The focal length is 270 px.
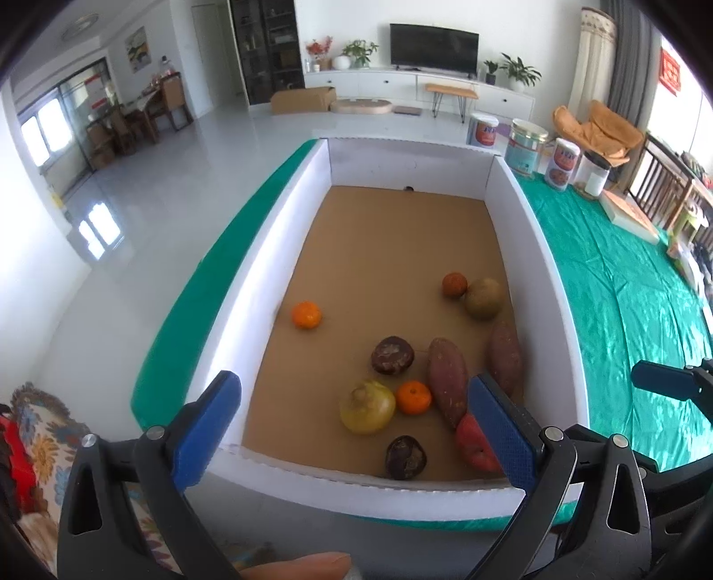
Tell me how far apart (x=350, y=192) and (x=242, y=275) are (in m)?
0.287

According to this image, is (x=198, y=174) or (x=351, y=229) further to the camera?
(x=198, y=174)

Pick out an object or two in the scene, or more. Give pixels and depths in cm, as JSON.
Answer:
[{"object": "small reddish fruit", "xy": [455, 284], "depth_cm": 31.0}, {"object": "brown-green round fruit", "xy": [484, 298], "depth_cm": 28.4}, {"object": "white-walled box", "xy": [250, 286], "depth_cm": 24.0}]

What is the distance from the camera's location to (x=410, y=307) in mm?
318

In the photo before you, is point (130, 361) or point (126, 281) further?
point (126, 281)

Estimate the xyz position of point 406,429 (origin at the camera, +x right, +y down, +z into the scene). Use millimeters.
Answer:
(51, 127, 237)

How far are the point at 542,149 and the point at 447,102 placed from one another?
234.5 centimetres

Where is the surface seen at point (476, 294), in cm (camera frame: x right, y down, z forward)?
(13.9, -0.1, 28.9)

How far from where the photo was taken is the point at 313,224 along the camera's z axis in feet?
1.348

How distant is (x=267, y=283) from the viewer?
0.277 m

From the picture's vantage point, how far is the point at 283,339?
0.300 meters

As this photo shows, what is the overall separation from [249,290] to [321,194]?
25.0 centimetres

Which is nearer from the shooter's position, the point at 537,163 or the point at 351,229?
the point at 351,229

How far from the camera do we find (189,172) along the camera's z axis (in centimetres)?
193.4

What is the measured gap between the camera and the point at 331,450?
0.230m

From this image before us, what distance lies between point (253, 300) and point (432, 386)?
0.616 feet

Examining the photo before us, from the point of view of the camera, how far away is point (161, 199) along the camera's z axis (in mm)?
1737

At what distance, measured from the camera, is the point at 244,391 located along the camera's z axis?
0.247 metres
